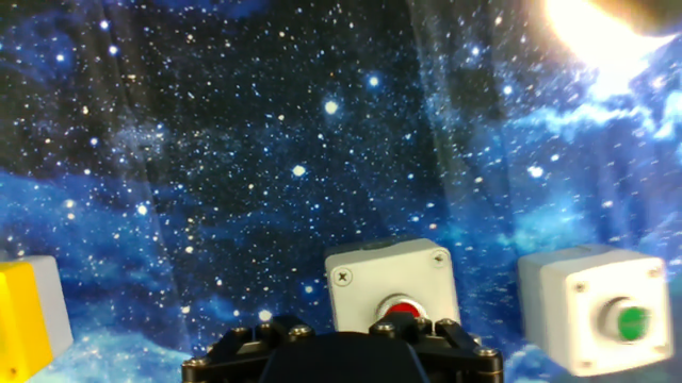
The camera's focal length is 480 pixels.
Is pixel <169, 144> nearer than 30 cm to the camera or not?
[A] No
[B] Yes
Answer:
A
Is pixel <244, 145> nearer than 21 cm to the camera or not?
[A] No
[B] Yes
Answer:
A
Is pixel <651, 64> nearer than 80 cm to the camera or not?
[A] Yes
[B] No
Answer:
A
